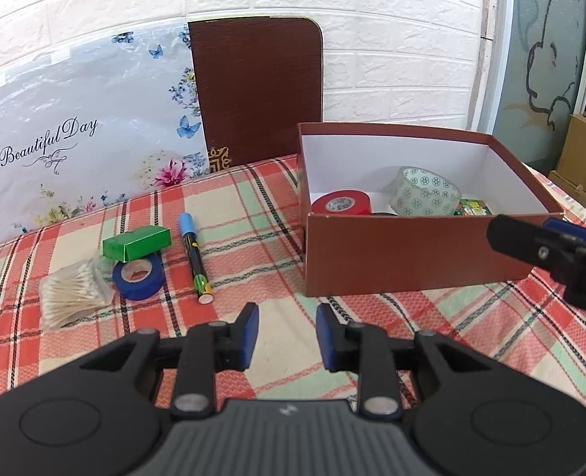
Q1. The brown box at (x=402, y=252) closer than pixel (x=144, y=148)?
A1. yes

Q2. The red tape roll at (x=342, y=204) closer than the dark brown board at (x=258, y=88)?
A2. yes

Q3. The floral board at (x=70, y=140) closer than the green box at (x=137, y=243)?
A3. no

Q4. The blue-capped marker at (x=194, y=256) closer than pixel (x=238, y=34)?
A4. yes

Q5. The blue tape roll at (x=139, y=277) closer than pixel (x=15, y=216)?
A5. yes

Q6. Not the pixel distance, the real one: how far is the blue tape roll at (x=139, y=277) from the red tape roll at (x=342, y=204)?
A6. I get 236 mm.

